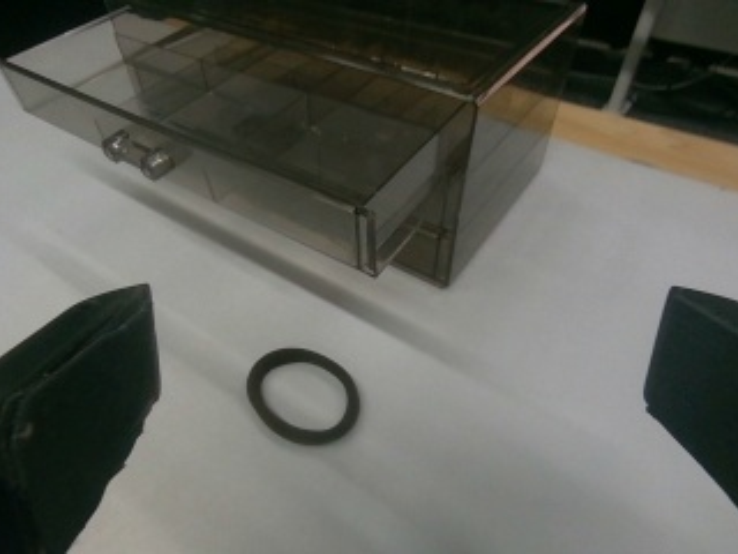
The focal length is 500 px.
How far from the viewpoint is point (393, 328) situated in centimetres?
24.9

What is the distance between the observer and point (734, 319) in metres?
0.08

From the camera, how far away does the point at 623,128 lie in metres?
0.41

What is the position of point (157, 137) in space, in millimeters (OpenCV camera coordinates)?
(-83, -55, 194)

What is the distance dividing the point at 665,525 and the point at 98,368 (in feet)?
0.68

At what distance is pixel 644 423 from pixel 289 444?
0.15 metres

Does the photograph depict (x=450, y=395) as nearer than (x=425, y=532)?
No

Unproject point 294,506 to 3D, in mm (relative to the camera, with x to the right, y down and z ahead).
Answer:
(-29, 88, 190)

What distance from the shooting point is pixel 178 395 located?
222 millimetres

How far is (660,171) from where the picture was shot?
13.20 inches

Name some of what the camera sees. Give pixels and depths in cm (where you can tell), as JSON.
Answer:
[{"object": "ring", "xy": [305, 393]}, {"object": "box", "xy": [347, 109], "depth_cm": 22.6}]

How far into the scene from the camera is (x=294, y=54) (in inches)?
8.88

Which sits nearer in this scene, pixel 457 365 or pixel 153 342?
pixel 153 342

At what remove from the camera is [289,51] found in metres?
0.23

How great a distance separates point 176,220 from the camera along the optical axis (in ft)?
1.00

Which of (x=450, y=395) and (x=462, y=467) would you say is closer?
(x=462, y=467)

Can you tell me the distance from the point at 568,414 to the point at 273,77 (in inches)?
8.05

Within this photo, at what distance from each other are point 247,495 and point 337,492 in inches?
1.38
